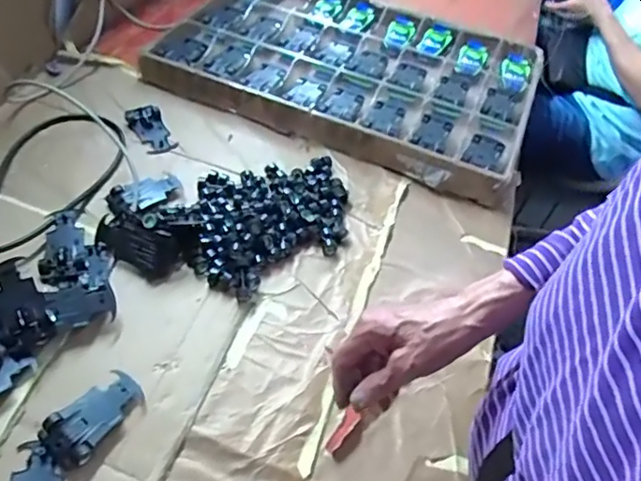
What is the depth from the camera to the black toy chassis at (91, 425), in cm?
60.6
